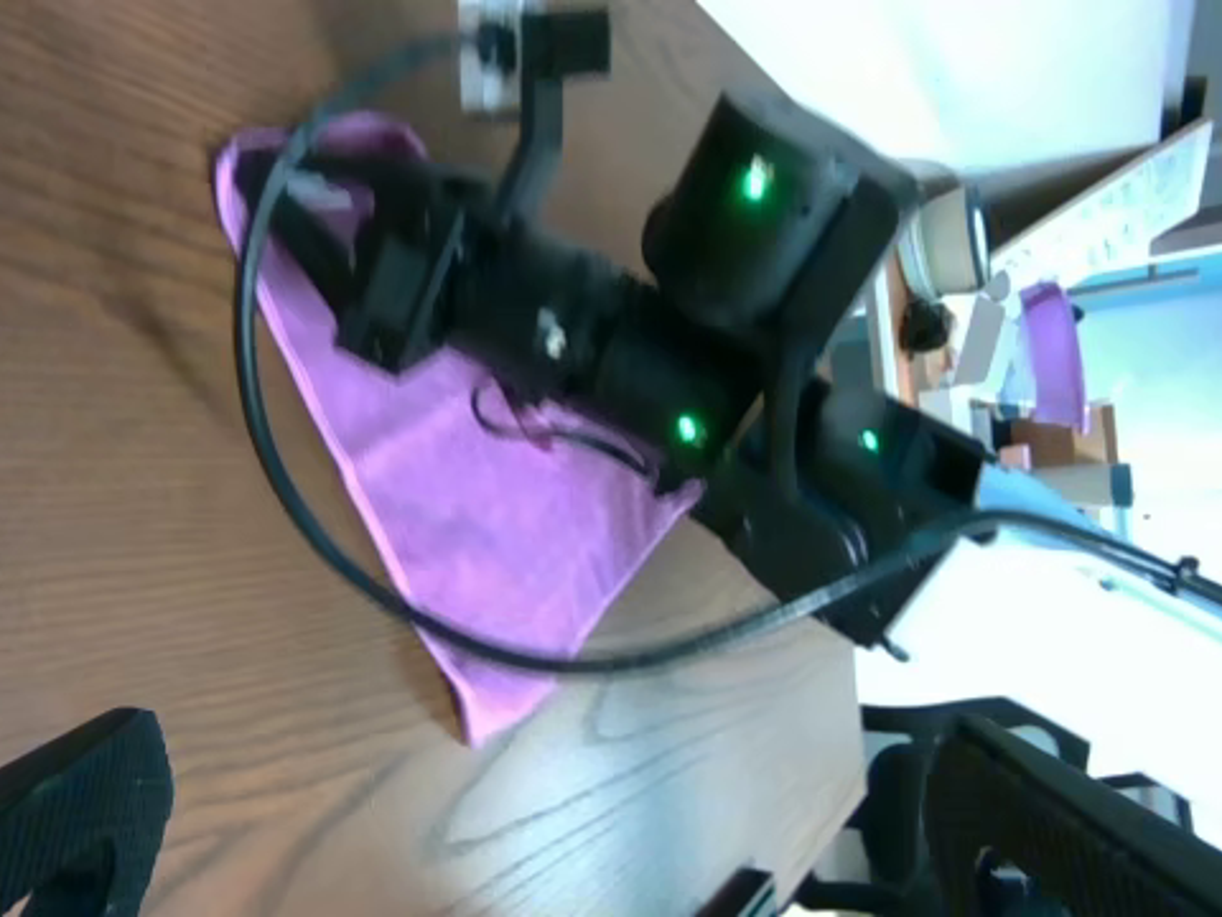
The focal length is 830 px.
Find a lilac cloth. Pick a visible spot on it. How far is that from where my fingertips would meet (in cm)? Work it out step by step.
Where the fingertips would meet: at (529, 752), depth ~ 9.5 cm
Lilac cloth: at (1050, 314), depth ~ 160.3 cm
Forward = object depth - fingertip depth = 160.3 - 9.5 = 150.8 cm
Right of the fingertips ~ 100.1 cm
Down from the fingertips ~ -31.7 cm
Distance = sqrt(forward**2 + right**2 + down**2) = sqrt(150.8**2 + 100.1**2 + (-31.7)**2) = 183.8 cm
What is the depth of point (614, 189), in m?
0.575
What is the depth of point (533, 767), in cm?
45.0
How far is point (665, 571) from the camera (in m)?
0.595
